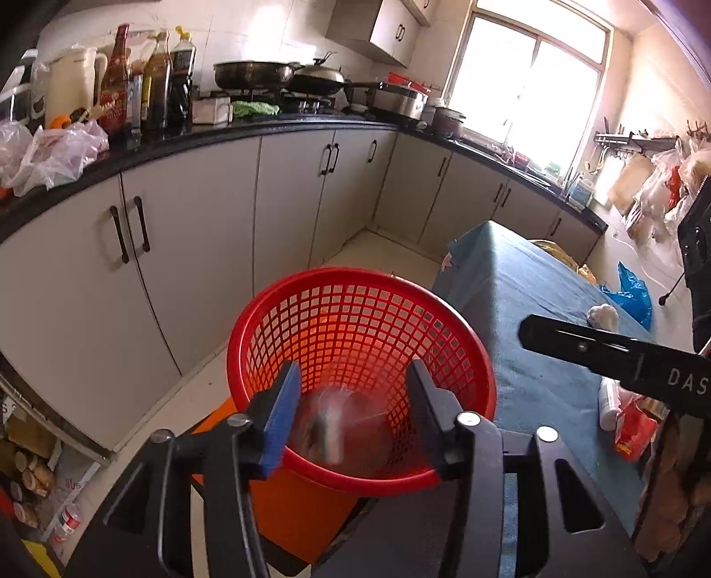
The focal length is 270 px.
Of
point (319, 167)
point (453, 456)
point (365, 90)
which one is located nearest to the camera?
point (453, 456)

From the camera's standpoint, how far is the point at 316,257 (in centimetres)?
135.5

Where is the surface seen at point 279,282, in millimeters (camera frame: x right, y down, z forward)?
(-65, -11, 232)

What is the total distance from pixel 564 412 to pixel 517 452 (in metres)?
0.216

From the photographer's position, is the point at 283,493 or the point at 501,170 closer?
the point at 283,493

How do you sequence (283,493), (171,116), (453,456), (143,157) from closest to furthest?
(453,456) → (283,493) → (143,157) → (171,116)

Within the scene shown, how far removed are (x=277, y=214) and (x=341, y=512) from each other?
0.848m

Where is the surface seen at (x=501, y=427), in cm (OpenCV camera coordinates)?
(11.3, 10.1, 16.9)

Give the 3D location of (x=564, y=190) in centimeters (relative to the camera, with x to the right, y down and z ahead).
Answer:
(155.4, -77.9, 146.2)

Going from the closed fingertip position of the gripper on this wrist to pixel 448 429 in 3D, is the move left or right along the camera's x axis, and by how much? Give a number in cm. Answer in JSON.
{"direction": "right", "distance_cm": 2.9}

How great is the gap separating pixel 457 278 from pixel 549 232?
4.313 feet

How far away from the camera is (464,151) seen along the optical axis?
134.9 cm

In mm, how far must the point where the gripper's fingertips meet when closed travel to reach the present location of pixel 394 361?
166

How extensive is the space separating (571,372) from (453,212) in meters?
1.504

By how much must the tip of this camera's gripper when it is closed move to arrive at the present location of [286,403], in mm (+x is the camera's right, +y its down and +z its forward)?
(-25, 5, -36)

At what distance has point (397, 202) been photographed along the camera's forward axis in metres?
1.715

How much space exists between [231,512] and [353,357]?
10.10 inches

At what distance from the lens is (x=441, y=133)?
1531mm

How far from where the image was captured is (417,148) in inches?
57.49

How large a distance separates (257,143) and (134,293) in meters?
0.484

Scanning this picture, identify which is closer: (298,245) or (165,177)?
(165,177)

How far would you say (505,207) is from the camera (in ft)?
4.562

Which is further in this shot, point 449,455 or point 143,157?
point 143,157

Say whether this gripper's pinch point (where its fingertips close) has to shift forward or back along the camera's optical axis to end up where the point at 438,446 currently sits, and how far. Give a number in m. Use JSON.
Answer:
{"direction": "back", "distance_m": 0.060}

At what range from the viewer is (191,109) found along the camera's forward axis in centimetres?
45.5

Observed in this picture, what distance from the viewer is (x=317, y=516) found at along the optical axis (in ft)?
0.742

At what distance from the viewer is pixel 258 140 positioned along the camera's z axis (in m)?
0.602
